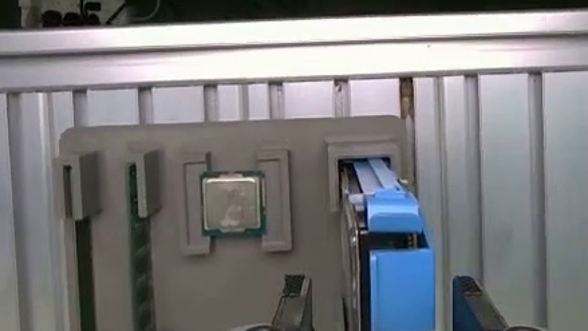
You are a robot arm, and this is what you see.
A vertical line sweeps across the photo from right to left. Which does it reach last, the processor chip at pixel (x=232, y=204) or the power strip?
the power strip
After a horizontal flip of the picture, which one should I tell a viewer is the leftmost, the power strip or the processor chip at pixel (x=232, y=204)?
the processor chip
If each object's y is its pixel distance from the top edge of the image, which is farther from zero, the power strip or the processor chip at pixel (x=232, y=204)?
the processor chip
A scan reads the image's pixels row by row starting from the bottom. Which does it reach first, the power strip or the processor chip at pixel (x=232, y=204)?
the processor chip
